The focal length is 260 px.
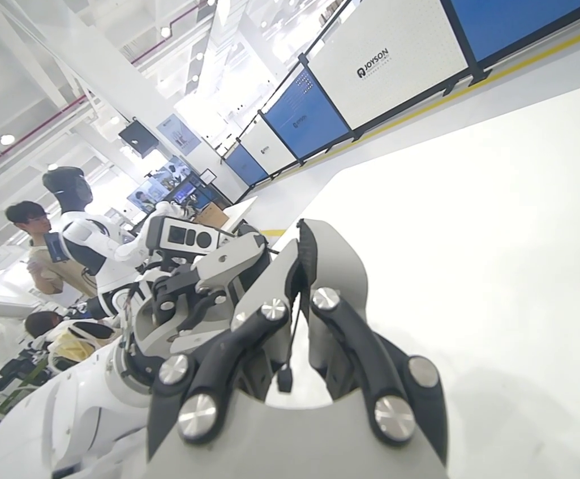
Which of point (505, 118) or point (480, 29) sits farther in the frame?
point (480, 29)

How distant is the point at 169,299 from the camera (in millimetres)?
193

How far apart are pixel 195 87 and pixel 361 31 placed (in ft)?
14.179

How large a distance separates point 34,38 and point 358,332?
15.062 feet

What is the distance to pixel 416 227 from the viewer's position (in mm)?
330

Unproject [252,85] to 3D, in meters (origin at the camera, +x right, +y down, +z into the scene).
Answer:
(-0.739, -3.210, 5.341)

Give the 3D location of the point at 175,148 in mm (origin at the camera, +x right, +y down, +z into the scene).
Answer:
(-1686, -1376, 4002)

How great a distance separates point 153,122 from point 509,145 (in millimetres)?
4344

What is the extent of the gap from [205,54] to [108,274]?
544.0cm

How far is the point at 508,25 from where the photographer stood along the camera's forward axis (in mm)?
1472

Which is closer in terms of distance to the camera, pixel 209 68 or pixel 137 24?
pixel 137 24

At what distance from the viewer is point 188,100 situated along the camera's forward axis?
5286 mm

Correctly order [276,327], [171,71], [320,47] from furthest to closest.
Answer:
1. [171,71]
2. [320,47]
3. [276,327]

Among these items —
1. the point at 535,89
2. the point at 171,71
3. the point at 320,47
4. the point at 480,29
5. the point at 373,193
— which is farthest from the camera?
the point at 171,71

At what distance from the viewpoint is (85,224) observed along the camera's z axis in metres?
1.245

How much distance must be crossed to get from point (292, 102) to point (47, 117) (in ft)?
13.021

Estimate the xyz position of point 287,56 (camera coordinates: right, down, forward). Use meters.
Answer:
(-0.011, -3.655, 5.058)

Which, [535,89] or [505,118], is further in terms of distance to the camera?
[535,89]

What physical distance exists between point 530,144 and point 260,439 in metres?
0.407

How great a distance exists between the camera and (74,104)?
4.325 metres

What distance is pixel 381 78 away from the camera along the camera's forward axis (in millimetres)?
2199

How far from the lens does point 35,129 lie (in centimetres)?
431.8

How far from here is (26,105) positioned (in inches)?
155.72
